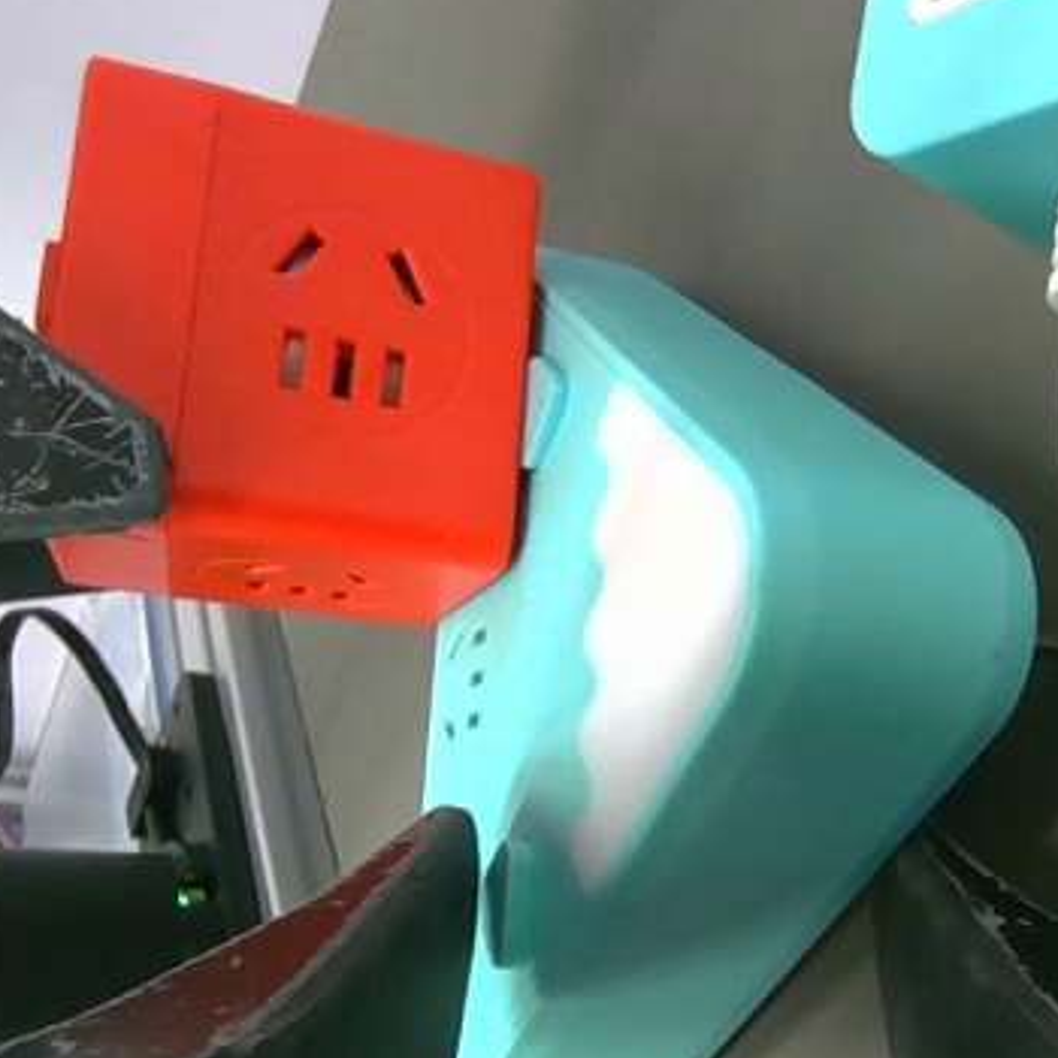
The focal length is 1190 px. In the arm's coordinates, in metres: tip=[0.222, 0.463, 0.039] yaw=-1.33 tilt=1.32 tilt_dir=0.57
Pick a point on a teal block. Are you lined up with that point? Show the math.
Teal block: pixel (733, 781)
Going straight down, the gripper lands at: (674, 829)
Error right in the image ≈ 0.034 m
Error up in the image ≈ -0.001 m
Image right, in the arm's axes = (cos(yaw), sin(yaw)) = (cos(-1.33), sin(-1.33)) = (0.238, -0.971)
Image up, in the arm's axes = (-sin(yaw), cos(yaw)) = (0.971, 0.238)
Move = error right · image right + error up · image up = 0.034 · (0.238, -0.971) + (-0.001) · (0.971, 0.238) = (0.007, -0.033) m
New position = tip + move = (0.222, 0.463) + (0.007, -0.033) = (0.229, 0.430) m
Length of the move = √(0.007² + (-0.033)²) = 0.034 m
Lined up (within 0.02 m)? 0.034 ≥ 0.02, so no
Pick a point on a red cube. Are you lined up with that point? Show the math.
Red cube: pixel (297, 346)
Going straight down, the gripper lands at: (674, 829)
Error right in the image ≈ -0.020 m
Error up in the image ≈ 0.062 m
Image right, in the arm's axes = (cos(yaw), sin(yaw)) = (cos(-1.33), sin(-1.33)) = (0.238, -0.971)
Image up, in the arm's axes = (-sin(yaw), cos(yaw)) = (0.971, 0.238)
Move = error right · image right + error up · image up = -0.020 · (0.238, -0.971) + 0.062 · (0.971, 0.238) = (0.055, 0.034) m
New position = tip + move = (0.222, 0.463) + (0.055, 0.034) = (0.277, 0.497) m
Length of the move = √(0.055² + 0.034²) = 0.065 m
Lined up (within 0.02 m)? 0.065 ≥ 0.02, so no
